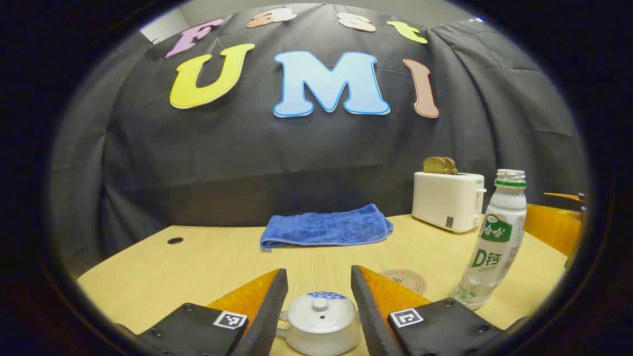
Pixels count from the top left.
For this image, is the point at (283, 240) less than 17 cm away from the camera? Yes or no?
No.
